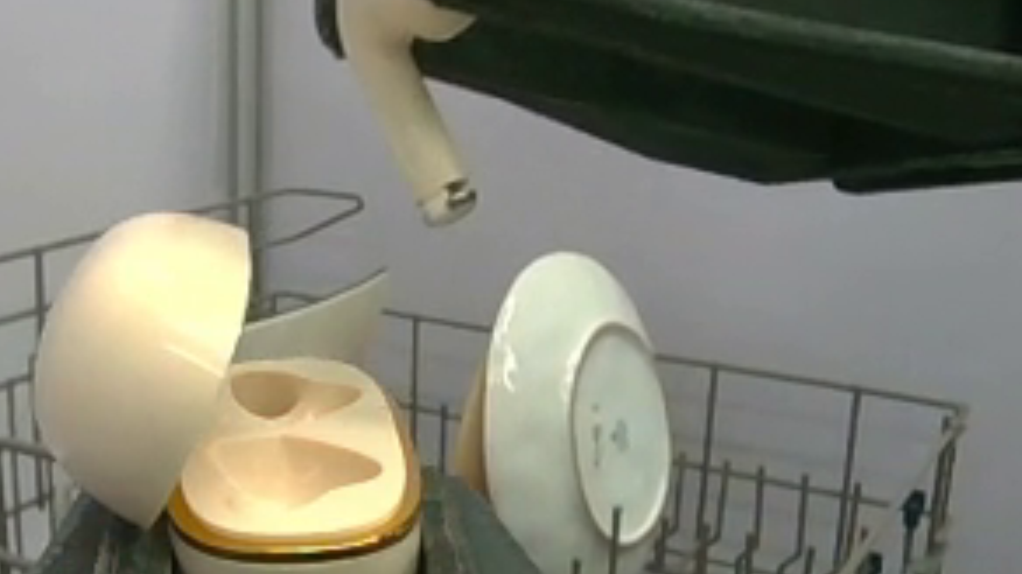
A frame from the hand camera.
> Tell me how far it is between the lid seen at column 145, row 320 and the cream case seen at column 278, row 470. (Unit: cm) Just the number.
2.0
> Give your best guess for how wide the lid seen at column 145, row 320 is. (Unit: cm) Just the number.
1.6
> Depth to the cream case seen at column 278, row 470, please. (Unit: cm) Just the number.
12.0
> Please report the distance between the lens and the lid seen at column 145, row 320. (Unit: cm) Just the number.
10.9
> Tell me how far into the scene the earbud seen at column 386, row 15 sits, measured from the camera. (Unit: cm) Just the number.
13.7
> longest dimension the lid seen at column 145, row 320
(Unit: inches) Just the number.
1.0
